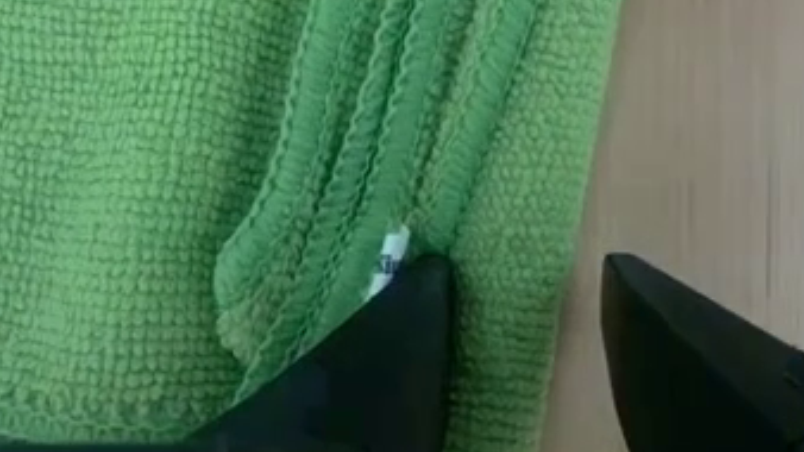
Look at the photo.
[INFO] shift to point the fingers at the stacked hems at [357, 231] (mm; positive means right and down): [-23, -8]
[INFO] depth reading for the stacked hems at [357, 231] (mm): 111
